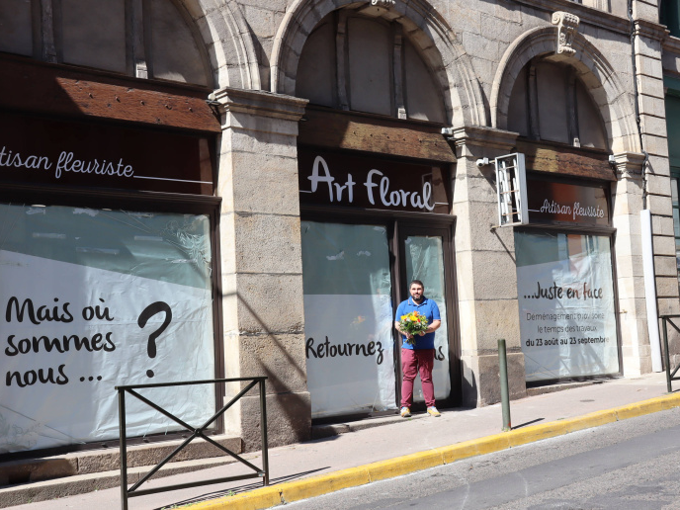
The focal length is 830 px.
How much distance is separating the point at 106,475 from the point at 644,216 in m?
10.1

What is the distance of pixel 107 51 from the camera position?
348 inches

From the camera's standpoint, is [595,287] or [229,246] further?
[595,287]

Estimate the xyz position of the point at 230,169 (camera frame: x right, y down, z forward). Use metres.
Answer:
(-1.23, -0.97, 9.37)

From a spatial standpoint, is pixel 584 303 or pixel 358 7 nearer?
pixel 358 7

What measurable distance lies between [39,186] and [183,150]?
5.72 feet

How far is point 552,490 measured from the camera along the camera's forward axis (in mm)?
6461

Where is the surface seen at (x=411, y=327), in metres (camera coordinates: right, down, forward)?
(0.90, 0.92, 10.46)

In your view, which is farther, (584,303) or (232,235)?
(584,303)

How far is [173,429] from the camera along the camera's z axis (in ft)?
29.3

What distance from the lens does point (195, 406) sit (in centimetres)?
923

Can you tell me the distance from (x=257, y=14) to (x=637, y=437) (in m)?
6.40

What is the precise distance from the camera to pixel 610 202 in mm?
14517

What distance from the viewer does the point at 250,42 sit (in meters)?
9.69

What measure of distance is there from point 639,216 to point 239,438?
8627 millimetres

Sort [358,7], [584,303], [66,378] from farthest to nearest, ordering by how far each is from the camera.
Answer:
[584,303] > [358,7] > [66,378]

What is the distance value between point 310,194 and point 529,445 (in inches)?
156

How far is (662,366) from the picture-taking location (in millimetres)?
14231

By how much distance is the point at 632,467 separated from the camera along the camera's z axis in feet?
23.1

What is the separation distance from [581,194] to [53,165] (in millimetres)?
8941

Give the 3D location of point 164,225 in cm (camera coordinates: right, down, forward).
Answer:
(-194, -32, 917)

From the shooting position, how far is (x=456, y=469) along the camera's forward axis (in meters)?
7.89

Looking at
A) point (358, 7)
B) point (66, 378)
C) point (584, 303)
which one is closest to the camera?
point (66, 378)
